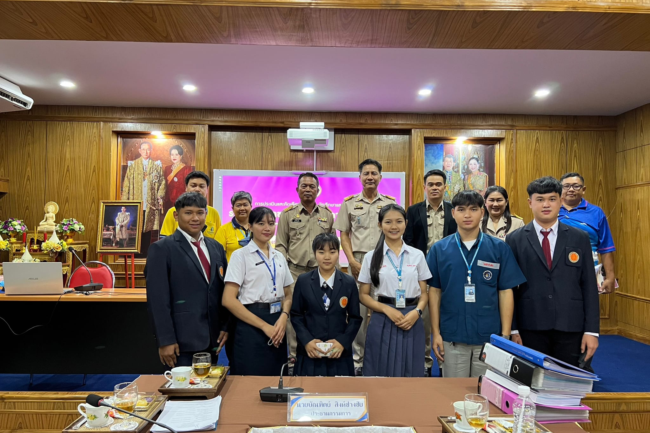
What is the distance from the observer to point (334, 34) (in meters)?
2.14

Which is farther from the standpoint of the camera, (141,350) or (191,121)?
(191,121)

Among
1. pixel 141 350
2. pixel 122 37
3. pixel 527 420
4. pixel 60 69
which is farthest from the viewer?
pixel 60 69

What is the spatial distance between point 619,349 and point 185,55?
255 inches

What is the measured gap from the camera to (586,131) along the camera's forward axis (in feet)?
20.5

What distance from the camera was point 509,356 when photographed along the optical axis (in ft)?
5.03

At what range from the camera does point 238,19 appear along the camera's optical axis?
1979mm

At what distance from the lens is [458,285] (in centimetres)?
232

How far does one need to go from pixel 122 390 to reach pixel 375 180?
2.62 metres

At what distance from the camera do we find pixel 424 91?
205 inches

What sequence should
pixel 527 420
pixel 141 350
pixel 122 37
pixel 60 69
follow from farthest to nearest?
pixel 60 69, pixel 141 350, pixel 122 37, pixel 527 420

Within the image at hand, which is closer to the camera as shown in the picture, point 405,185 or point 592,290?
point 592,290

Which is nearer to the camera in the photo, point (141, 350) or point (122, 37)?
point (122, 37)

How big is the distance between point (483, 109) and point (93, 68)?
525cm

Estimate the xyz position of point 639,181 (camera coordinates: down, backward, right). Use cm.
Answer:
(-51, -574, 456)

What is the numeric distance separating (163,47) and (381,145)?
3572mm

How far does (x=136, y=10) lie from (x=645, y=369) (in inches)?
229

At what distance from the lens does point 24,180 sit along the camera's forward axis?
593 centimetres

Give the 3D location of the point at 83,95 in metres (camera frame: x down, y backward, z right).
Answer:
(-1.68, -5.49, -3.35)

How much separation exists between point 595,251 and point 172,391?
173 inches

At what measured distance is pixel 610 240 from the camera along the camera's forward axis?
413 cm

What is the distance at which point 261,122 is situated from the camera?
20.2 ft

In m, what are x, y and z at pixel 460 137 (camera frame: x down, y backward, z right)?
(-1.26, -6.28, 2.16)
